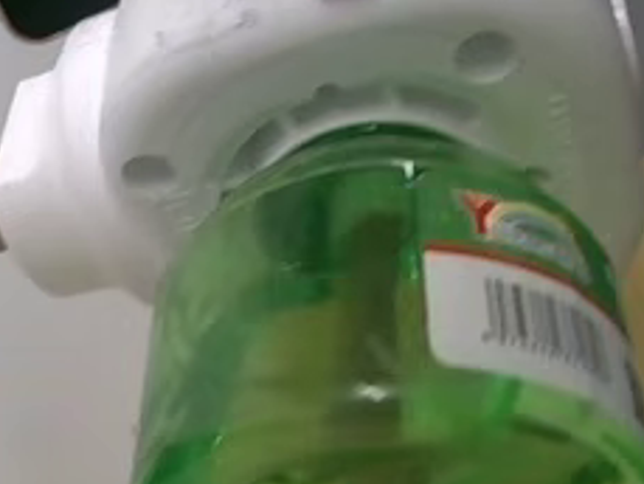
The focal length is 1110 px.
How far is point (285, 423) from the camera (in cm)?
7.9
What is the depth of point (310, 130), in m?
0.103
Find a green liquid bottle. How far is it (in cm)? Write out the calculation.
Pixel: (397, 462)
Edge pixels: (149, 368), (641, 423)
Span in pixels = sqrt((641 - 149)^2 + (423 - 368)^2) = 495 px
Real span: about 3.9 cm
Distance = focal length * real span / span in pixels = 1110 * 3.9 / 495 = 8.7 cm
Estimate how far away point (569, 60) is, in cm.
10.0
